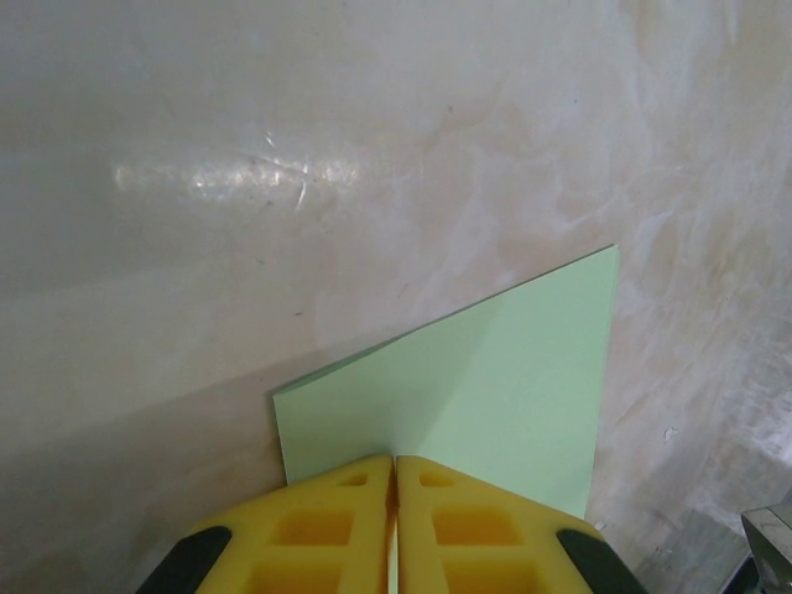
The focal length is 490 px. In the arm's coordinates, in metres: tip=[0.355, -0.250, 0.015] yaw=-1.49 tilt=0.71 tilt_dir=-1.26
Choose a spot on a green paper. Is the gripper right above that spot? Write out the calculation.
Green paper: pixel (490, 390)
Where the gripper would land: (389, 476)
Offset right in the image ≈ 0.027 m
Offset up in the image ≈ 0.010 m
Image right, in the arm's axes = (cos(yaw), sin(yaw)) = (cos(-1.49), sin(-1.49)) = (0.081, -0.997)
Image up, in the arm's axes = (-sin(yaw), cos(yaw)) = (0.997, 0.081)
Move = offset right * image right + offset up * image up = 0.027 * (0.081, -0.997) + 0.010 * (0.997, 0.081) = (0.012, -0.026) m
Goal = tip + move = (0.355, -0.250) + (0.012, -0.026) = (0.367, -0.276) m
Length of the move = sqrt(0.012^2 + (-0.026)^2) = 0.029 m
Lined up (within 0.02 m)? 0.029 >= 0.02, so no
